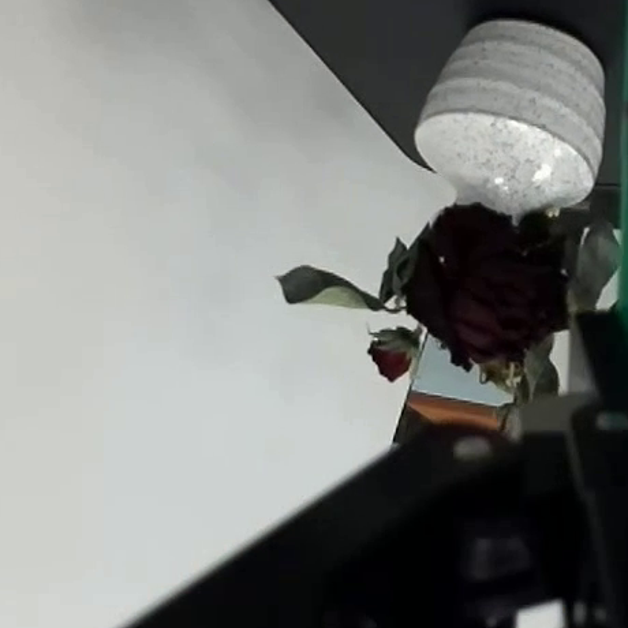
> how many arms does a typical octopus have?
a typical octopus has eight arms.
> How far should the jaws open to grab the white vase at [514, 108]? Tell me briefly.
Maybe 2.8 in.
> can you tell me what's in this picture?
a dark red rose with green leaves and a small bud sits by a speckled pale ceramic pot, next to a big plain whitish surface, with dark gripper parts in the foreground.
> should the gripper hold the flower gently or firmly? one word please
gently
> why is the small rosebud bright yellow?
it isn't yellow, the small bud is red.
